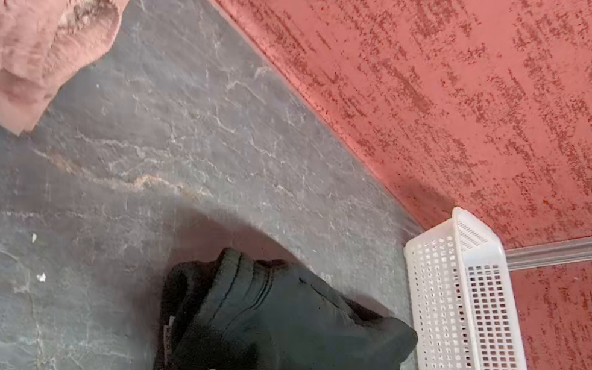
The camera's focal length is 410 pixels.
From where the picture was taken, the point at (536, 25) is about 0.585 m away.
The range from the camera to the point at (428, 132) is 0.745 m.
The vector from the point at (260, 87) to the point at (67, 102) has a length of 0.295 m.
